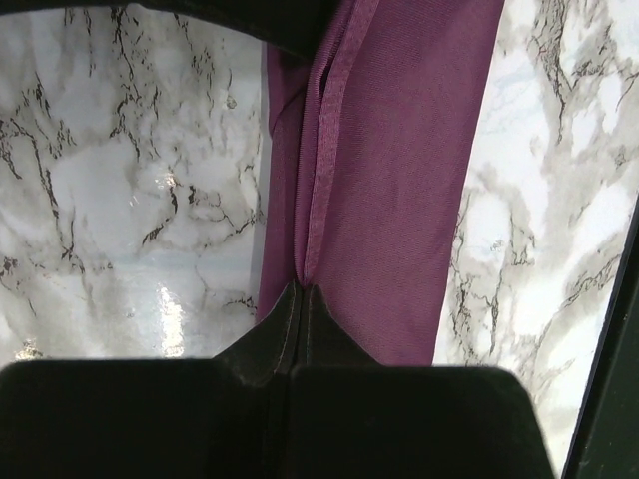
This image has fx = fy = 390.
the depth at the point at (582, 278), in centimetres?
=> Depth: 21.4 cm.
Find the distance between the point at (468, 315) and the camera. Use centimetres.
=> Approximately 19.9 cm.
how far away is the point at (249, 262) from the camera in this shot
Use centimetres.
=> Maybe 16.2 cm.
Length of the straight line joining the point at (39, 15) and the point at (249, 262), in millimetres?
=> Just about 107 mm.
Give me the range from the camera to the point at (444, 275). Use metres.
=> I'd say 0.188 m.
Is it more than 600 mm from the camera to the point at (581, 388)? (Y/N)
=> N
